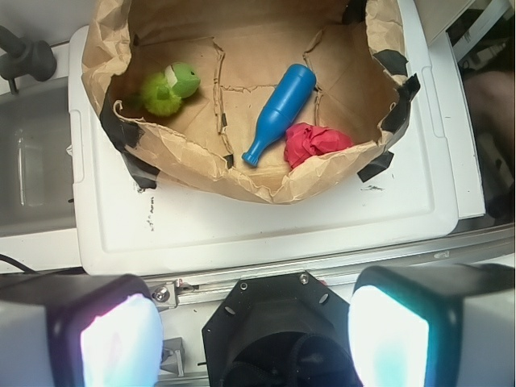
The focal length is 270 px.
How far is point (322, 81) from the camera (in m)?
0.289
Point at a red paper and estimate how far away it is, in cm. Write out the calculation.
Pixel: (307, 140)
Opposite edges: (284, 149), (336, 130)
Size in the image = sqrt((336 - 284)^2 + (149 - 130)^2) = 55 px
Physical size ≈ 5.0 cm
Distance = focal length * physical size / size in the image = 270 * 5.0 / 55 = 24.5 cm
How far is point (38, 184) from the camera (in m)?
0.373
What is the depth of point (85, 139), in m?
0.296
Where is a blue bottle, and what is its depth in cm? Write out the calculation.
Pixel: (293, 92)
Opposite edges: (248, 163), (307, 68)
Size in the image = sqrt((307 - 248)^2 + (163 - 68)^2) = 112 px
Physical size ≈ 11.0 cm
Distance = focal length * physical size / size in the image = 270 * 11.0 / 112 = 26.5 cm
